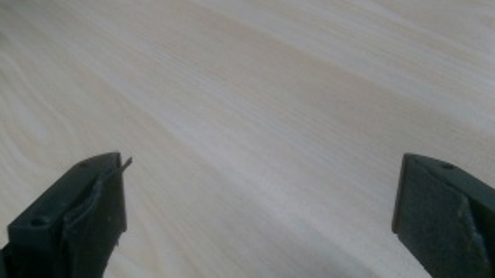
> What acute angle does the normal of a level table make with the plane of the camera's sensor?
53 deg
